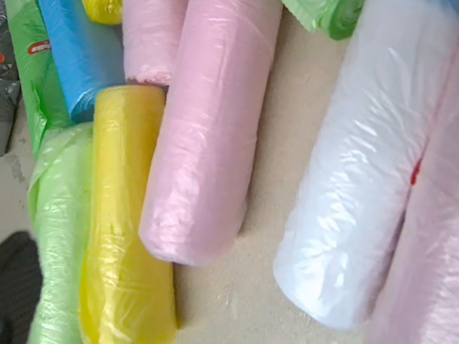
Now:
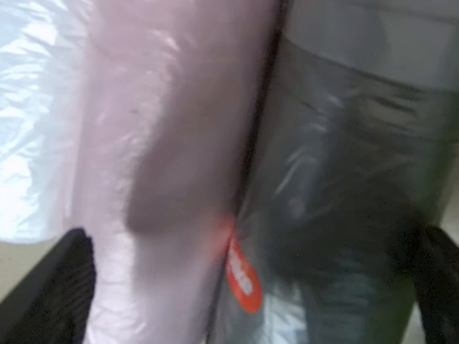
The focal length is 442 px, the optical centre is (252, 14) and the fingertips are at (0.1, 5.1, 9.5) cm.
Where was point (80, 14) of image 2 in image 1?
[409, 154]
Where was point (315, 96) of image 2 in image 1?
out of view
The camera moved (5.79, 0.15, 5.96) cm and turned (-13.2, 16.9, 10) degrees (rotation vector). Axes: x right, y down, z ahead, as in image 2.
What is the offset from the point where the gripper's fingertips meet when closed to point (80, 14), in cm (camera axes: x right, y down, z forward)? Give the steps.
Match in image 1: (409, 154)
Lens distortion: small
With the camera's turn undone = (409, 154) rotated by (13.2, -16.9, -10) degrees = (281, 27)
Parallax in x = 281 - 80 = 201 px
Pixels from centre = 281 - 252 = 29 px
Depth = (focal length × move right - pixels from centre × move ahead) / parallax = (442 × 5.79 - 29 × 5.96) / 201 = (2559.18 - 172.84) / 201 = 2386.34 / 201 = 11.9 cm
Right of the camera = (x - centre x) × depth / focal length = (80 - 252) × 11.9 / 442 = -4.6 cm
Down from the camera = (y - centre y) × depth / focal length = (14 - 14) × 11.9 / 442 = 0.0 cm
From the fingertips = (right, down, depth) - fingertips = (-4.6, 0.0, 11.9) - (0.1, 5.1, 9.5) = (-4.7, -5.1, 2.4) cm
If I closed now, would that point be between the fingertips? no
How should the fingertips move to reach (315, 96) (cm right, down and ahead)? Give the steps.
Match in image 1: out of view, so can't triangulate
Estimated depth ≈ 9.3 cm
Right of the camera = (x - centre x) × depth / focal length = (315 - 252) × 9.3 / 442 = 1.3 cm
Down from the camera = (y - centre y) × depth / focal length = (96 - 14) × 9.3 / 442 = 1.7 cm
From the fingertips = (right, down, depth) - fingertips = (1.3, 1.7, 9.3) - (0.1, 5.1, 9.5) = (1.2, -3.4, -0.2) cm
If I closed now, would that point be between the fingertips? no
